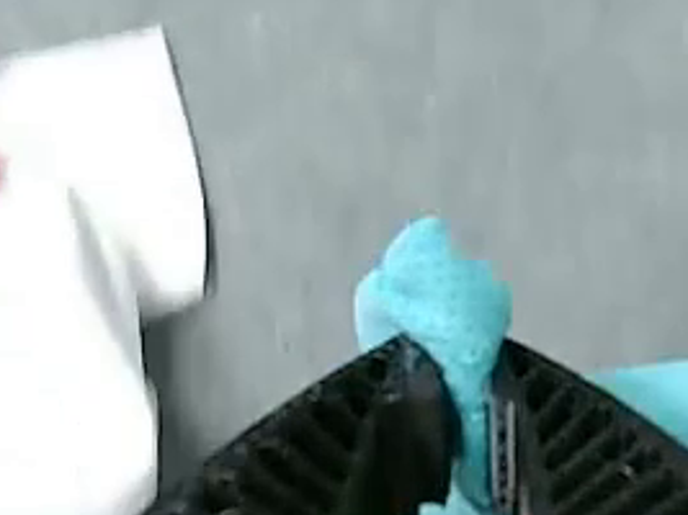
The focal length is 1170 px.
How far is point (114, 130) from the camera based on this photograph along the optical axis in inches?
17.81

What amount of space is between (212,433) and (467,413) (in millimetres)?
283

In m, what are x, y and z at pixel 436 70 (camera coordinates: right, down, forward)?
(0.036, -0.074, 0.462)

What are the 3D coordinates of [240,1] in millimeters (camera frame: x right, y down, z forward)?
(-43, -106, 487)

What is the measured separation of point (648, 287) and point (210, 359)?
0.509 feet

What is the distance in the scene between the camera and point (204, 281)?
1.419ft

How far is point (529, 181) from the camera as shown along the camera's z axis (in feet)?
1.43

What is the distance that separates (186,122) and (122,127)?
0.97 inches

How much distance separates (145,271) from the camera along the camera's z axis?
1.383ft

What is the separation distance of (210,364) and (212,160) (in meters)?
0.08

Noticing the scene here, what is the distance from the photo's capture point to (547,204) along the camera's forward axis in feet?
1.41

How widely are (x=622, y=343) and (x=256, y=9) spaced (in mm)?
205

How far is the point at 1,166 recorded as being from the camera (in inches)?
15.00

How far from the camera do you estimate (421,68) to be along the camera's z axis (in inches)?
18.21

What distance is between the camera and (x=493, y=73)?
45.8 centimetres

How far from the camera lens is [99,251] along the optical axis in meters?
0.38

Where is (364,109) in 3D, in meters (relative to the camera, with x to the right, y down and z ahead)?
(0.008, -0.058, 0.458)
